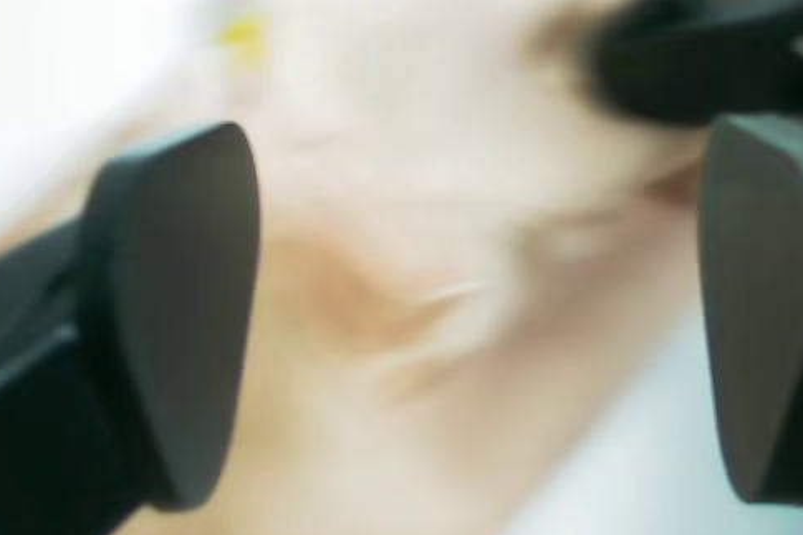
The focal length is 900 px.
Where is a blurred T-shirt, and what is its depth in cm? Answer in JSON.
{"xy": [418, 91], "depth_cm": 25.0}
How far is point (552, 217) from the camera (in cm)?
25.6
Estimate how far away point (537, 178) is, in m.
0.255
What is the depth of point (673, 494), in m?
0.253
